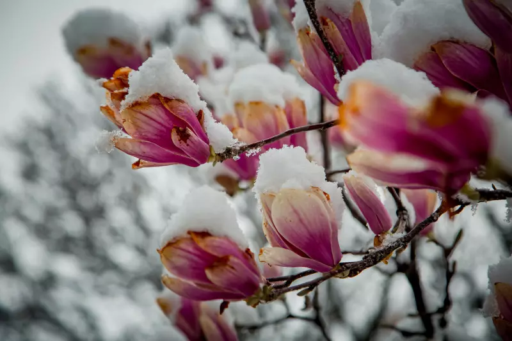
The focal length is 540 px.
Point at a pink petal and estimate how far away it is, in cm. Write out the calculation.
Position in the image: (152, 152)
Endpoints: (115, 142), (198, 164)
Span in pixels = √((198 − 115)² + (164 − 142)²) = 86 px
Physical span ≈ 6.2 cm
Depth = focal length × physical span ÷ span in pixels = 540 × 6.2 ÷ 86 = 38.9 cm
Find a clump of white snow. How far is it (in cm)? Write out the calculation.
Position in the image: (174, 88)
Endpoints: (141, 66), (235, 142)
Span in pixels = √((235 − 141)² + (142 − 66)²) = 121 px
Physical span ≈ 8.8 cm
Depth = focal length × physical span ÷ span in pixels = 540 × 8.8 ÷ 121 = 39.3 cm
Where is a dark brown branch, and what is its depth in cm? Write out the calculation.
Position in the image: (273, 139)
Endpoints: (216, 158), (336, 119)
Span in pixels = √((336 − 216)² + (158 − 119)²) = 126 px
Physical span ≈ 9.2 cm
Depth = focal length × physical span ÷ span in pixels = 540 × 9.2 ÷ 126 = 39.4 cm
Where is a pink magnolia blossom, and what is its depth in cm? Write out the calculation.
Position in the image: (415, 137)
Endpoints: (340, 123), (488, 153)
Span in pixels = √((488 − 340)² + (153 − 123)²) = 151 px
Physical span ≈ 7.5 cm
Depth = focal length × physical span ÷ span in pixels = 540 × 7.5 ÷ 151 = 26.8 cm
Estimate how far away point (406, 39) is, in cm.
36.5
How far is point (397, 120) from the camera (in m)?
0.264
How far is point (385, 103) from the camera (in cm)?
26.4
